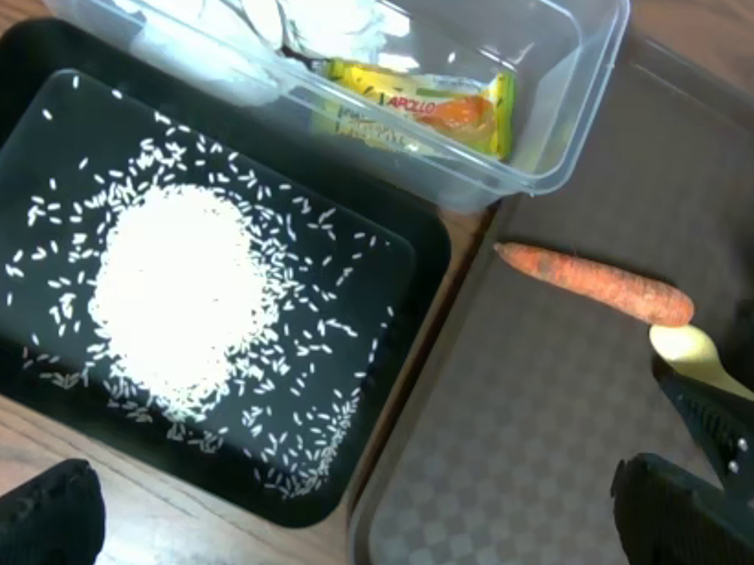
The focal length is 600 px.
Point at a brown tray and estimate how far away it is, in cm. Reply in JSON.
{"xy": [710, 200], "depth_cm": 41.6}
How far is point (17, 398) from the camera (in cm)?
31.9
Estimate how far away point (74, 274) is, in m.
0.339
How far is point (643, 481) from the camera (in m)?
0.089
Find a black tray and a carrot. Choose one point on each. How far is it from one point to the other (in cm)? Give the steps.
Black tray: at (63, 103), depth ~ 35.2 cm
Carrot: at (641, 296), depth ~ 38.1 cm
Offset in the image plane ~ 37.5 cm
Depth offset = 38.1 - 35.2 = 2.9 cm
Distance = sqrt(offset in the image plane**2 + depth offset**2) = sqrt(37.5**2 + 2.9**2) = 37.6 cm
